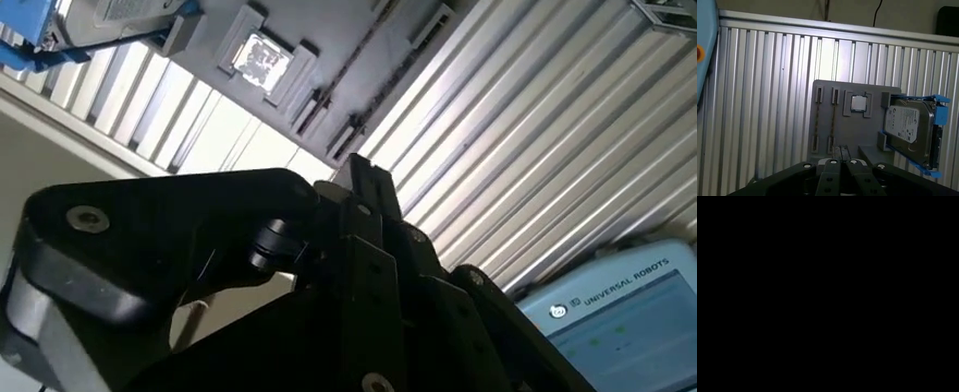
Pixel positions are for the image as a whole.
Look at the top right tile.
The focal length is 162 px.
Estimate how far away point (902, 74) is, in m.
0.383
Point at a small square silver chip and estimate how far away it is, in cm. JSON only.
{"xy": [859, 103], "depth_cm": 35.7}
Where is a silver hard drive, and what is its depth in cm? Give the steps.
Pixel: (908, 126)
Edge pixels: (909, 159), (915, 99)
Span in the image = √((915 − 909)² + (159 − 99)²) = 60 px
True span ≈ 9.9 cm
Depth = focal length × true span ÷ span in the image = 162 × 9.9 ÷ 60 = 26.7 cm
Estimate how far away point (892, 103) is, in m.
0.341
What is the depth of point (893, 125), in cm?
32.6
